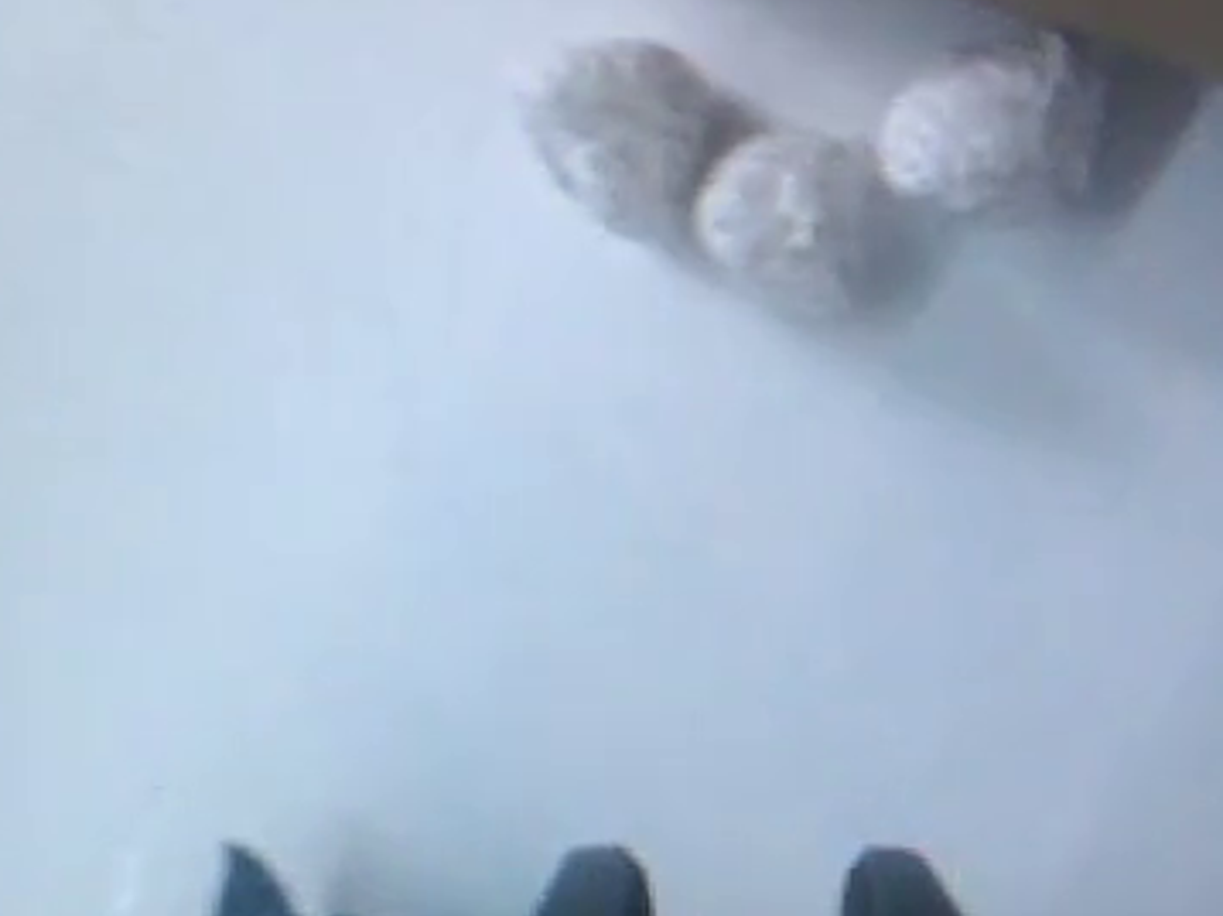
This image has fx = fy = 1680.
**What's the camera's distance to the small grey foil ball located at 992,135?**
Around 15 centimetres.

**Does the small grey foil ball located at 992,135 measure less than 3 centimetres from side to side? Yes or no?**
Yes.

